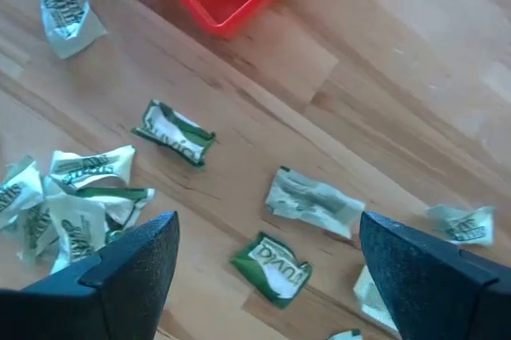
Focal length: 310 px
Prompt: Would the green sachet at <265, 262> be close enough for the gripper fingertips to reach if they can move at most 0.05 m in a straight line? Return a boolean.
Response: False

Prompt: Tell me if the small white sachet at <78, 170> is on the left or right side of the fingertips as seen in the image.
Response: left

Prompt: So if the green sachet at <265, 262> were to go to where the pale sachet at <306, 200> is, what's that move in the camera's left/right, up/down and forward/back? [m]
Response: right 0.027, up 0.041 and back 0.000

